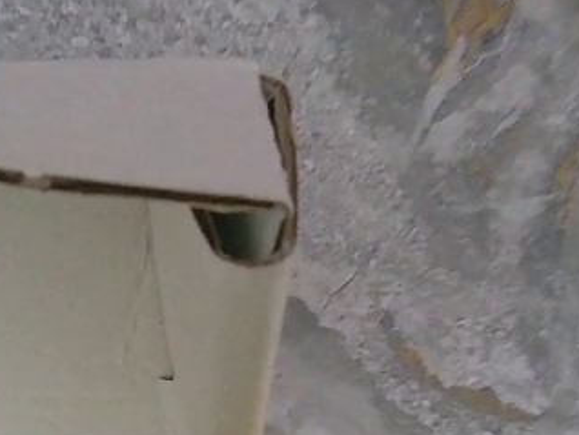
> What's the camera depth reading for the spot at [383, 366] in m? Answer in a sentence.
The depth of the spot at [383, 366] is 0.148 m.
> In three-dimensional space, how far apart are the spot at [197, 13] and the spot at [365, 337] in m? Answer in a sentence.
The spot at [197, 13] and the spot at [365, 337] are 0.072 m apart.
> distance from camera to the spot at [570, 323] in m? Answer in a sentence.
The scene depth at the spot at [570, 323] is 0.153 m.
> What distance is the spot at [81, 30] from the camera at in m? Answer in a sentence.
The image puts the spot at [81, 30] at a depth of 0.135 m.
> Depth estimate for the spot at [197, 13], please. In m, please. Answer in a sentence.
The camera sees the spot at [197, 13] at a depth of 0.138 m.
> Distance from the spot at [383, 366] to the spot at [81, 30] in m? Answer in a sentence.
The distance separating the spot at [81, 30] and the spot at [383, 366] is roughly 0.090 m.
